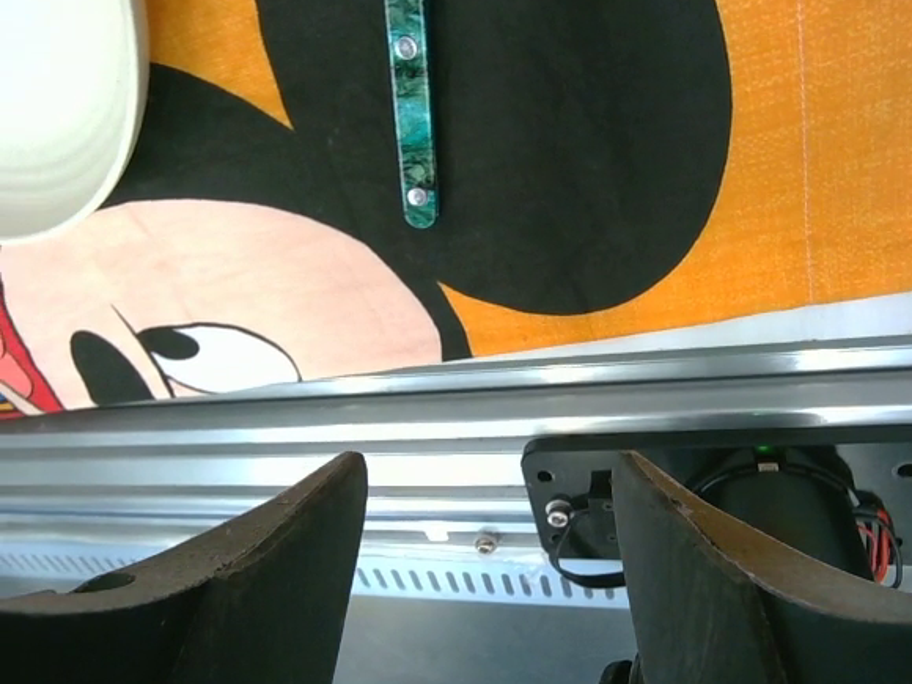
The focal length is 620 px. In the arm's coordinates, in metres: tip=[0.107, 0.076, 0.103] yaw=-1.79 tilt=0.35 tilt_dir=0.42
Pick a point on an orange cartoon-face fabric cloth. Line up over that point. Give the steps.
Orange cartoon-face fabric cloth: pixel (662, 158)
Going straight down, the gripper lands at: (544, 289)
Gap right in the image ≈ 0.035 m
Gap up in the image ≈ 0.050 m
Image right, in the arm's axes = (cos(yaw), sin(yaw)) = (cos(-1.79), sin(-1.79)) = (-0.217, -0.976)
Image up, in the arm's axes = (-sin(yaw), cos(yaw)) = (0.976, -0.217)
Move = gap right * image right + gap up * image up = 0.035 * (-0.217, -0.976) + 0.050 * (0.976, -0.217) = (0.041, -0.045) m
New position = tip + move = (0.107, 0.076) + (0.041, -0.045) = (0.148, 0.031) m
Length of the move = sqrt(0.041^2 + (-0.045)^2) = 0.061 m
Already lined up (within 0.02 m)? 0.061 >= 0.02, so no
